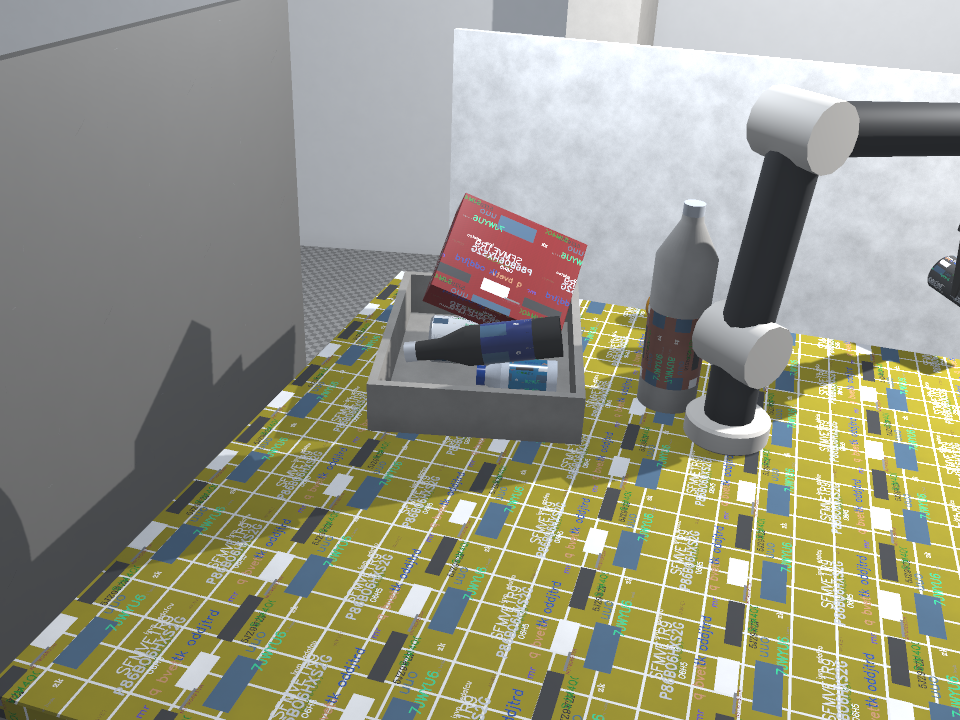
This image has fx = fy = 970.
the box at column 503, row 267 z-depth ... 1.47 metres.
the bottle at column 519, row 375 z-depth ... 1.42 metres.
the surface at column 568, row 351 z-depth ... 1.60 metres.
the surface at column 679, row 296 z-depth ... 1.35 metres.
